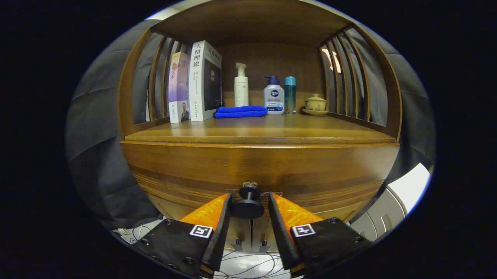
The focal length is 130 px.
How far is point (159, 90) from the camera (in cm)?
25.2
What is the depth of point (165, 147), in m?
0.137
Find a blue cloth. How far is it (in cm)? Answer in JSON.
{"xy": [249, 111], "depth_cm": 30.7}
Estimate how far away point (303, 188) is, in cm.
14.1
